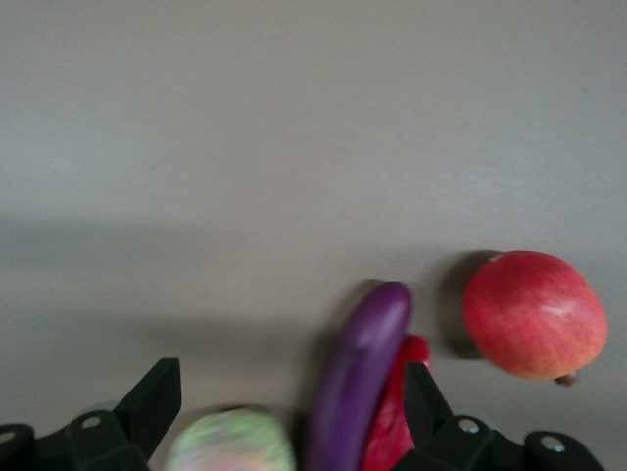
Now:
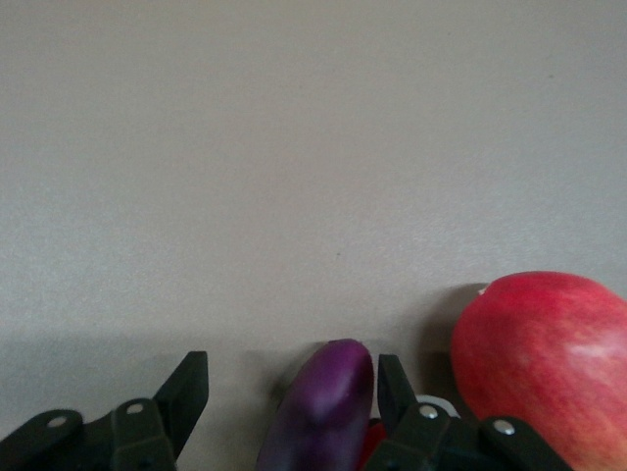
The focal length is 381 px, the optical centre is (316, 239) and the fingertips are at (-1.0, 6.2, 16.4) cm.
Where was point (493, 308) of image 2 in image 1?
[499, 275]
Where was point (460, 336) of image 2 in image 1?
[473, 289]
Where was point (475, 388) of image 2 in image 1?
[479, 324]
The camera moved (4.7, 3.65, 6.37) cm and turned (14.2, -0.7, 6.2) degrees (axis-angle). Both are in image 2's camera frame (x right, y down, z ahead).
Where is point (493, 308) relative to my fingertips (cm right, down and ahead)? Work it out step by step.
Match in image 1: (499, 275)
Lens distortion: small
Corrected for the turn = (499, 275) rotated by (-14.2, 0.7, -6.2) degrees = (522, 353)
Parallax in y = 353 - 308 = 45 px
Pixels from centre = 353 - 239 = 114 px
Depth = (focal length × move down - pixels from centre × move ahead) / parallax = (381 × 3.65 - 114 × 6.37) / 45 = (1390.65 - 726.18) / 45 = 664.47 / 45 = 14.8 cm
Right of the camera = (x - centre x) × depth / focal length = (493 - 316) × 14.8 / 381 = 6.9 cm
Down from the camera = (y - centre y) × depth / focal length = (308 - 239) × 14.8 / 381 = 2.7 cm
From the fingertips = (right, down, depth) - fingertips = (6.9, 2.7, 14.8) - (-1.0, 6.2, 16.4) = (7.9, -3.5, -1.6) cm
Between the fingers? no
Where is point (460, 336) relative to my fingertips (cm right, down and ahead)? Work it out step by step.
Match in image 1: (473, 289)
Lens distortion: small
Corrected for the turn = (473, 289) rotated by (-14.2, 0.7, -6.2) degrees = (498, 371)
Parallax in x = 498 - 460 = 38 px
Pixels from centre = 498 - 316 = 182 px
Depth = (focal length × move right - pixels from centre × move ahead) / parallax = (381 × 4.7 - 182 × 6.37) / 38 = (1790.7 - 1159.34) / 38 = 631.36 / 38 = 16.6 cm
Right of the camera = (x - centre x) × depth / focal length = (460 - 316) × 16.6 / 381 = 6.3 cm
Down from the camera = (y - centre y) × depth / focal length = (336 - 239) × 16.6 / 381 = 4.2 cm
From the fingertips = (right, down, depth) - fingertips = (6.3, 4.2, 16.6) - (-1.0, 6.2, 16.4) = (7.3, -2.0, 0.2) cm
Between the fingers? no
